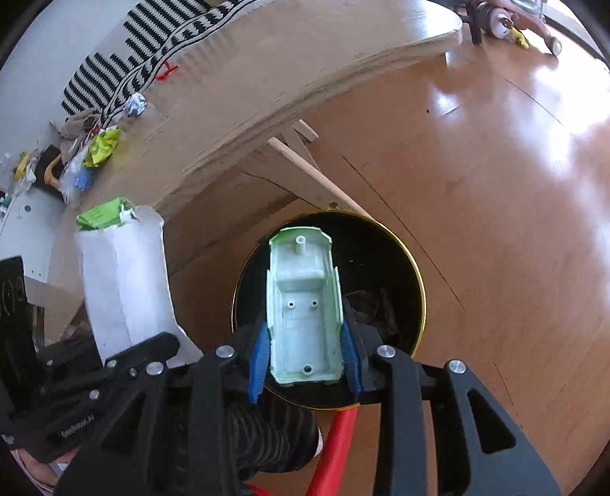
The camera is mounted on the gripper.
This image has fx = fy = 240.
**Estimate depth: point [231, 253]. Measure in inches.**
about 25.3 in

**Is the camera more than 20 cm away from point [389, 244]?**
yes

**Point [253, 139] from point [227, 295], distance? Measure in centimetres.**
about 54.7 cm

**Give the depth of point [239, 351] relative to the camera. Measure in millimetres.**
about 73 mm

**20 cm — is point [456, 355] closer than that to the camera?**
no

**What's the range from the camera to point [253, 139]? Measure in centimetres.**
about 13.5 cm

